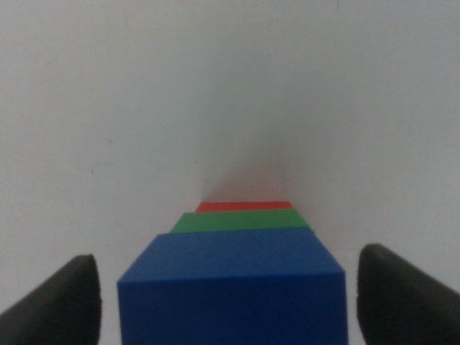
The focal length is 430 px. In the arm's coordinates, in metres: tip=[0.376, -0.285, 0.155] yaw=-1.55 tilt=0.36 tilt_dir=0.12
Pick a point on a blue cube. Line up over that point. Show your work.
Blue cube: at (233, 287)
Spot straight below the gripper: (236, 278)
Gap right in the picture ~ -0.001 m
Gap up in the picture ~ -0.002 m
Picture right, in the arm's axes = (cos(yaw), sin(yaw)) = (cos(-1.55), sin(-1.55)) = (0.021, -1.000)
Picture up, in the arm's axes = (-sin(yaw), cos(yaw)) = (1.000, 0.021)
Move = gap right * picture right + gap up * picture up = -0.001 * (0.021, -1.000) + (-0.002) * (1.000, 0.021) = (-0.002, 0.001) m
New position = tip + move = (0.376, -0.285) + (-0.002, 0.001) = (0.374, -0.284) m
Distance to move = sqrt((-0.002)**2 + 0.001**2) = 0.002 m
Lined up to begin with (within 0.02 m)? 0.002 < 0.02, so yes
